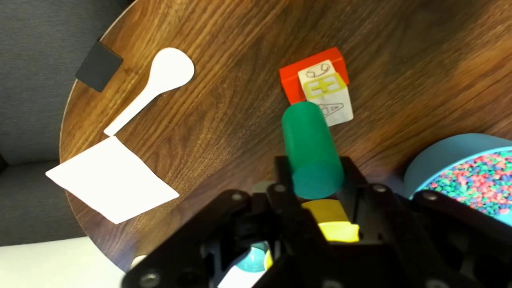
1. What's the grasp width for the green cylinder?
approx. 2.7 cm
2. Please report the distance between the lens and the green cylinder.
approx. 16.2 cm
3. Which one's further back, the printed wooden blocks or the orange block?
the orange block
